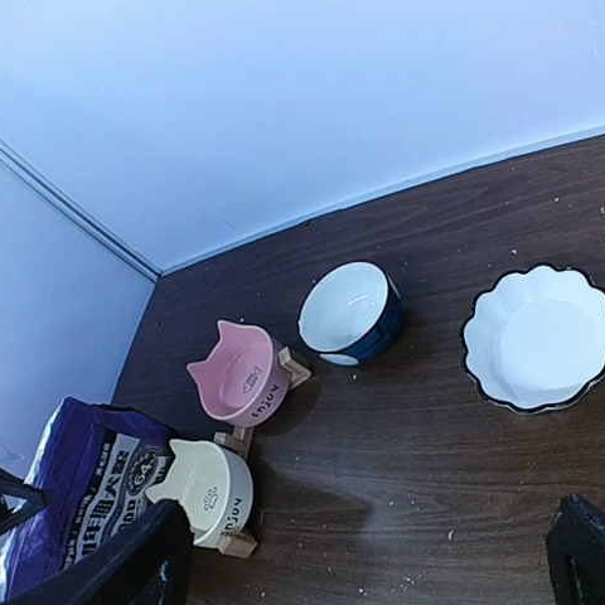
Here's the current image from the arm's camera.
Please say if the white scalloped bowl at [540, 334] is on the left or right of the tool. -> Right!
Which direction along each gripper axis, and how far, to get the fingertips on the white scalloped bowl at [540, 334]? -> Right 161 mm / down 92 mm / forward 266 mm
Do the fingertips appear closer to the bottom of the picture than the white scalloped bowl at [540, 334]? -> Yes
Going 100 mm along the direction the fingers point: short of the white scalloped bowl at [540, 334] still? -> Yes
